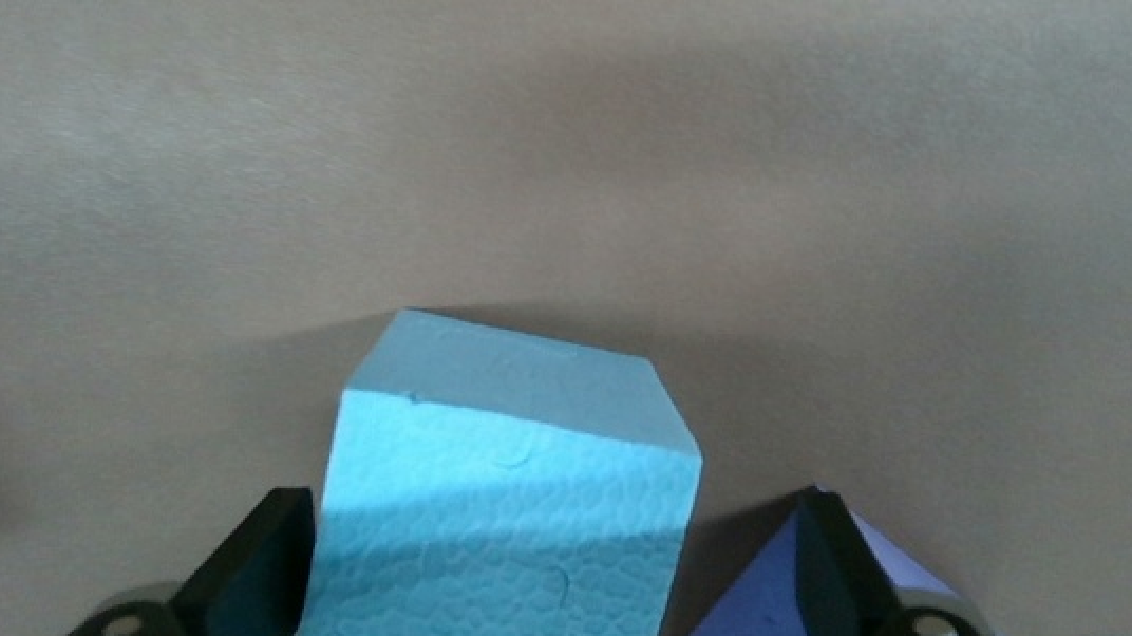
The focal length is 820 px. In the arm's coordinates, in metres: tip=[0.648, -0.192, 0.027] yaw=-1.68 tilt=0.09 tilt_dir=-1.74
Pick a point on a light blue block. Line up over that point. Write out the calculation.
Light blue block: at (512, 472)
Spot straight below the gripper: (555, 538)
Offset right in the image ~ -0.007 m
Offset up in the image ~ 0.025 m
Image right, in the arm's axes = (cos(yaw), sin(yaw)) = (cos(-1.68), sin(-1.68)) = (-0.109, -0.994)
Image up, in the arm's axes = (-sin(yaw), cos(yaw)) = (0.994, -0.109)
Move = offset right * image right + offset up * image up = -0.007 * (-0.109, -0.994) + 0.025 * (0.994, -0.109) = (0.026, 0.004) m
New position = tip + move = (0.648, -0.192) + (0.026, 0.004) = (0.674, -0.188) m
Distance to move = sqrt(0.026**2 + 0.004**2) = 0.026 m
Lined up already (within 0.02 m)? 0.026 >= 0.02, so no
